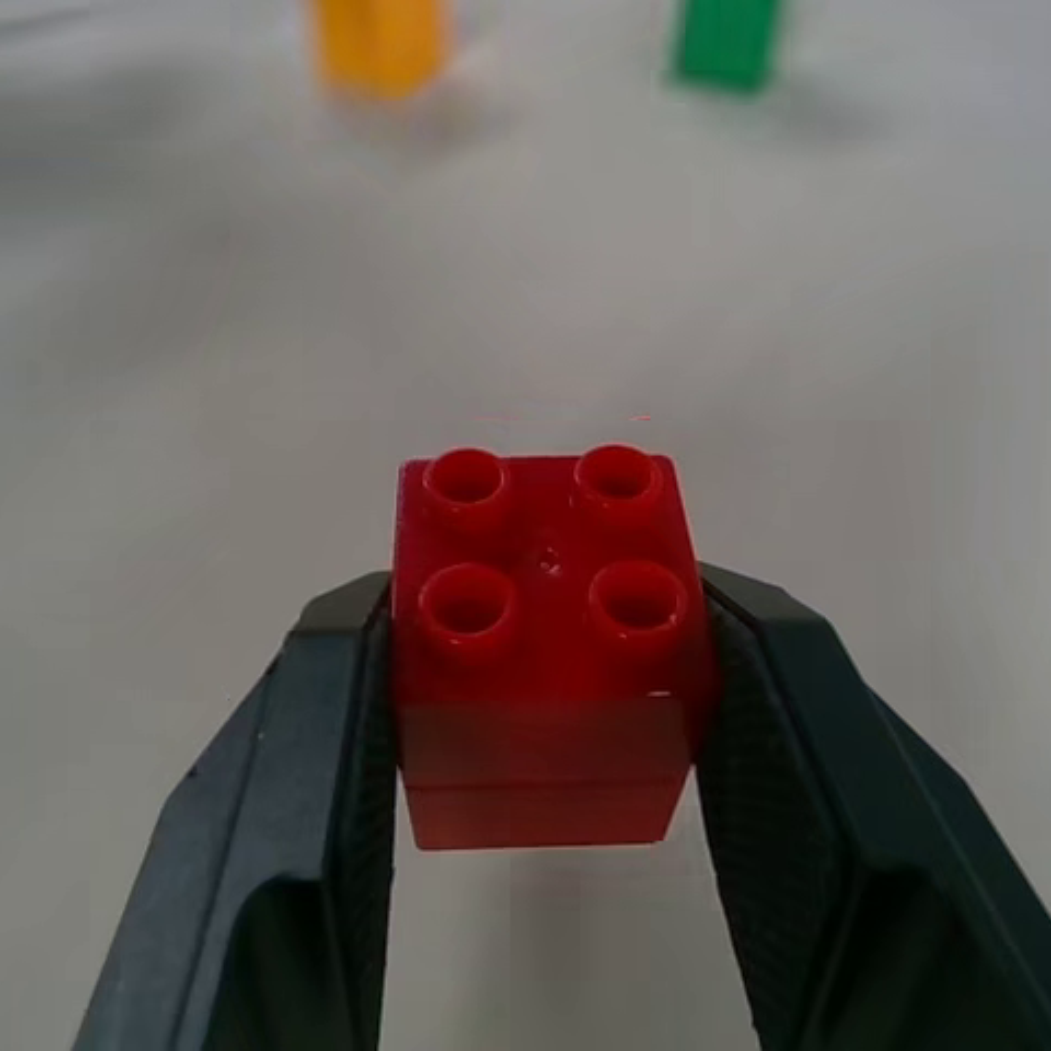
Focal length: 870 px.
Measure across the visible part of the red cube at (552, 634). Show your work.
Actual size ≈ 4.3 cm
Opposite edges: (547, 456), (558, 845)
Size in the image = √((558 - 547)² + (845 - 456)²) = 389 px
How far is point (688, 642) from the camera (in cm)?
7.9
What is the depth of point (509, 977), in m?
0.09
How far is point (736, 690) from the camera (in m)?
0.07
